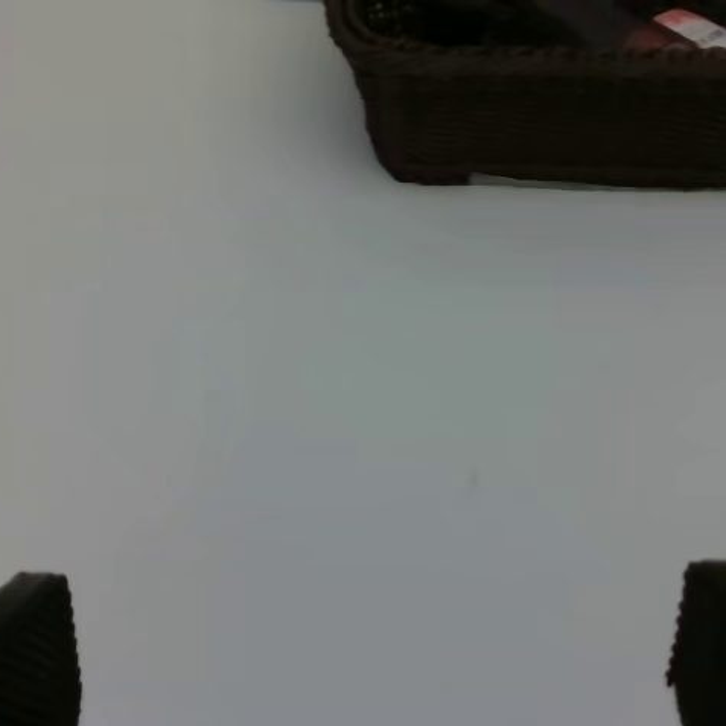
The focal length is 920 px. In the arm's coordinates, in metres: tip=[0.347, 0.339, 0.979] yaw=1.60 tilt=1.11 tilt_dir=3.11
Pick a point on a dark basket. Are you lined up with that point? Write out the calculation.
Dark basket: at (585, 122)
Going straight down, the gripper lands: below the picture
Error right in the picture ≈ 0.139 m
Error up in the picture ≈ 0.348 m
Picture right, in the arm's axes = (cos(yaw), sin(yaw)) = (cos(1.60), sin(1.60)) = (-0.029, 1.000)
Picture up, in the arm's axes = (-sin(yaw), cos(yaw)) = (-1.000, -0.029)
Move = error right · picture right + error up · picture up = 0.139 · (-0.029, 1.000) + 0.348 · (-1.000, -0.029) = (-0.352, 0.129) m
Target = tip + move = (0.347, 0.339) + (-0.352, 0.129) = (-0.005, 0.468) m
Length of the move = √((-0.352)² + 0.129²) = 0.375 m
Lined up (within 0.02 m)? 0.375 ≥ 0.02, so no
